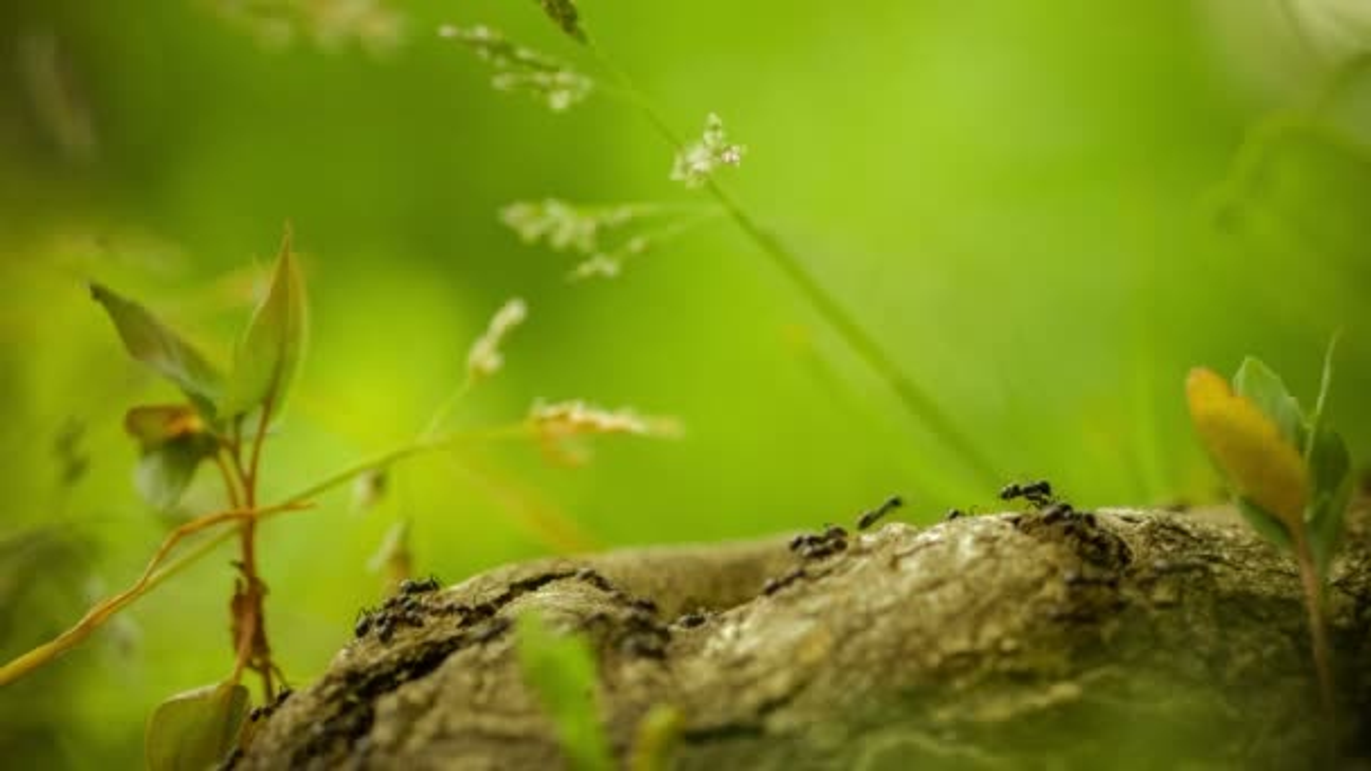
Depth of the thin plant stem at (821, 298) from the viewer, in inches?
9.0 in.
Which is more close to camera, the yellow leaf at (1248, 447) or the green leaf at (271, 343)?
The yellow leaf.
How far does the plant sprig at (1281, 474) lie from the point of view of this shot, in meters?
0.159 m.
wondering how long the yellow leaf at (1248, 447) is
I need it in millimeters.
17 mm.
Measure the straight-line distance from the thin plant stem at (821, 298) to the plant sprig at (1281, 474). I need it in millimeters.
79 mm.
